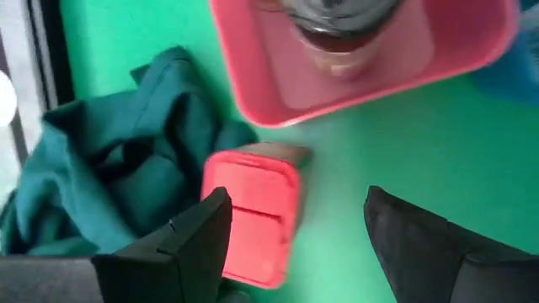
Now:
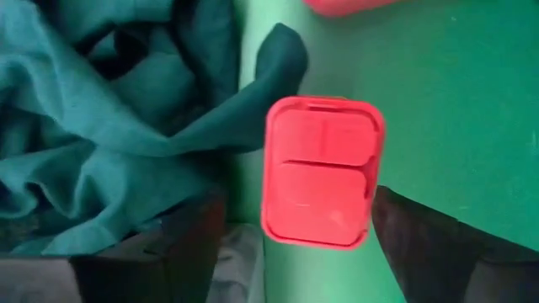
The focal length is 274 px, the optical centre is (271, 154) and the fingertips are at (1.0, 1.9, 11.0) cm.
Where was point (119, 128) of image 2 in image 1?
[115, 238]
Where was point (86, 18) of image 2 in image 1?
[101, 136]
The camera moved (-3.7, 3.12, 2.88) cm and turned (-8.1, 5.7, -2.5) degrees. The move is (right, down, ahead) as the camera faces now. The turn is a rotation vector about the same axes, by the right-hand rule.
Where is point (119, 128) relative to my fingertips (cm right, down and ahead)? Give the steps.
Match in image 1: (115, 238)
Lens distortion: small
With the camera's turn undone = (115, 238) rotated by (8.1, -5.7, 2.5) degrees = (80, 193)
Disparity in y = 193 - 128 = 65 px
Pixels from centre = 193 - 154 = 39 px
Depth = (focal length * move down - pixels from centre * move ahead) / disparity = (274 * 3.12 - 39 * 2.88) / 65 = (854.88 - 112.32) / 65 = 742.56 / 65 = 11.4 cm
Right of the camera = (x - centre x) * depth / focal length = (119 - 271) * 11.4 / 274 = -6.3 cm
Down from the camera = (y - centre y) * depth / focal length = (128 - 154) * 11.4 / 274 = -1.1 cm
From the fingertips = (right, down, depth) - fingertips = (-6.3, -1.1, 11.4) - (1.0, 1.9, 11.0) = (-7.3, -3.0, 0.4) cm
Is that point where the fingertips would close? no
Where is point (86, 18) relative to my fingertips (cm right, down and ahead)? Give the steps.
Match in image 1: (101, 136)
Lens distortion: small
With the camera's turn undone = (101, 136) rotated by (8.1, -5.7, 2.5) degrees = (58, 85)
Disparity in y = 85 - 18 = 67 px
Pixels from centre = 85 - 154 = -69 px
Depth = (focal length * move down - pixels from centre * move ahead) / disparity = (274 * 3.12 - (-69) * 2.88) / 67 = (854.88 - (-198.72)) / 67 = 1053.6 / 67 = 15.7 cm
Right of the camera ~ -10.8 cm
Down from the camera ~ -7.9 cm
From the fingertips = (right, down, depth) - fingertips = (-10.8, -7.9, 15.7) - (1.0, 1.9, 11.0) = (-11.8, -9.8, 4.7) cm
Is that point where the fingertips would close? no
